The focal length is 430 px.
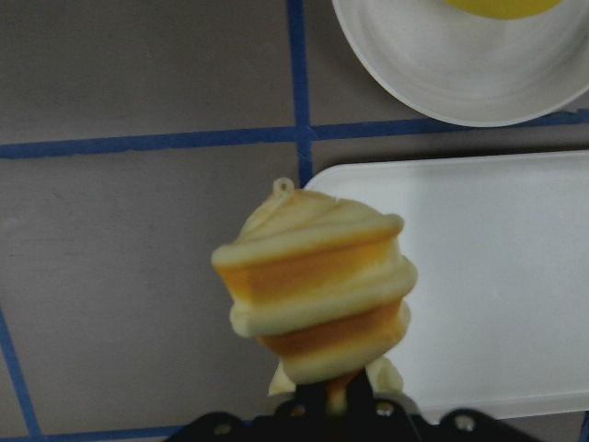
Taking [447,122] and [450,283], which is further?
[450,283]

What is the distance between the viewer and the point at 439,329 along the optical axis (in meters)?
0.335

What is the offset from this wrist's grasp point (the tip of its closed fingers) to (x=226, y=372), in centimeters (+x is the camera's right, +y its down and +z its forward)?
(-6.8, 6.3, 18.3)

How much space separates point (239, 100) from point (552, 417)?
37.2cm

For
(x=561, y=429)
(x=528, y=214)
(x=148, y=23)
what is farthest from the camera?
(x=561, y=429)

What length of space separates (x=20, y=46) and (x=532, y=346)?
423mm

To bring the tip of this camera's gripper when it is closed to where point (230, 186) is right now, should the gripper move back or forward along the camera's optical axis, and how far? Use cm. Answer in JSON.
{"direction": "forward", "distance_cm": 13.4}

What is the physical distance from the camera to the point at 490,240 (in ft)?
1.028

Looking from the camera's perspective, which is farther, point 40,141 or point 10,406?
point 10,406

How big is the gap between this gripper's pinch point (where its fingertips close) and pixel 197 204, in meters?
0.174

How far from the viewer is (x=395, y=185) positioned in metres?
0.297

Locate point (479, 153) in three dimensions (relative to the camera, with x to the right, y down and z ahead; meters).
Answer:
(0.127, -0.048, 0.295)

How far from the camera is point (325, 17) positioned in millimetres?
263

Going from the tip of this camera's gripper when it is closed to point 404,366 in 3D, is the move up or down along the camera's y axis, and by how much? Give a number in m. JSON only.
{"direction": "down", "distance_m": 0.058}

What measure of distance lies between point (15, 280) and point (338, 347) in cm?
28.8

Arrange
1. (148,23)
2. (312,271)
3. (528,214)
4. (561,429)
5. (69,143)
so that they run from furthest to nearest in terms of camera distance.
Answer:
(561,429) → (528,214) → (69,143) → (148,23) → (312,271)

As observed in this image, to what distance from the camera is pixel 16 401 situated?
0.342 m

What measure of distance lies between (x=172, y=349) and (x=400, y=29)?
0.280 metres

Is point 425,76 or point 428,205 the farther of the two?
point 428,205

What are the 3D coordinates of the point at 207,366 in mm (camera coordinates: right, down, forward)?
(-70, 115, 341)

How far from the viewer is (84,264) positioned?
1.007 ft

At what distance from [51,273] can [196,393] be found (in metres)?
0.147

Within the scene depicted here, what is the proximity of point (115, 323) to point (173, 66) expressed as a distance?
0.193 m

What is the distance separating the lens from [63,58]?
26.2cm

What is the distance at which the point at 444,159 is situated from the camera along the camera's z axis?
0.283 metres

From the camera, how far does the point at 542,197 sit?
0.305 m

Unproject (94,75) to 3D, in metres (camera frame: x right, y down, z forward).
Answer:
(-0.126, -0.092, 0.266)
